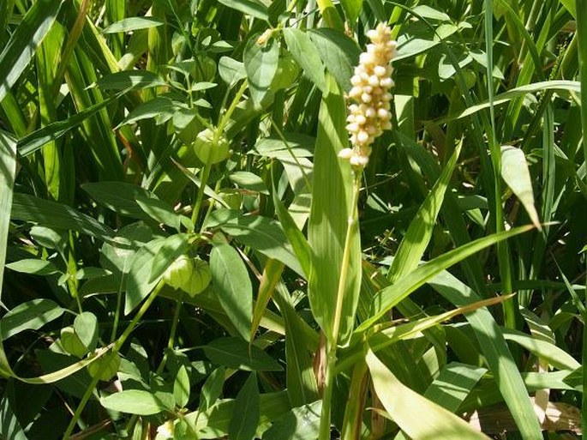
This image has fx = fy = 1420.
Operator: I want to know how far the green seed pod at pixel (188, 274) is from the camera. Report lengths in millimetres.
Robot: 799 mm
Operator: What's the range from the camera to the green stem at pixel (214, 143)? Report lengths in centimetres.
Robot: 82.1 cm
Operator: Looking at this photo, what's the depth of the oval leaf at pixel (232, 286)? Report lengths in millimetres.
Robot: 783 mm
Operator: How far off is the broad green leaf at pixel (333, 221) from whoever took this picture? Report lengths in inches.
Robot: 32.3 in
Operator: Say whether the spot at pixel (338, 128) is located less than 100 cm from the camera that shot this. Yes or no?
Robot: Yes
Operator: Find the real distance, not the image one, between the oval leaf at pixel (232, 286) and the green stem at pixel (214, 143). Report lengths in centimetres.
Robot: 9.0 cm
